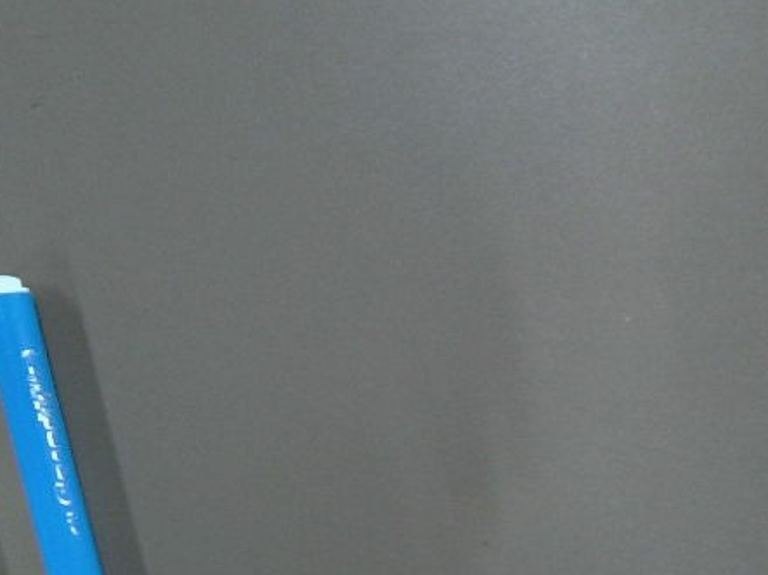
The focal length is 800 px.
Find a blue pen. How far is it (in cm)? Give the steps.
Pixel: (6, 305)
Endpoints: (28, 503), (80, 490)
Apparent size = √((80 − 28)² + (503 − 490)²) = 54 px
Real size ≈ 1.4 cm
Depth = focal length × real size ÷ apparent size = 800 × 1.4 ÷ 54 = 20.7 cm
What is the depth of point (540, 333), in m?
0.23
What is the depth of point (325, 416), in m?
0.23
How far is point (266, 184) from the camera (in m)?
0.23
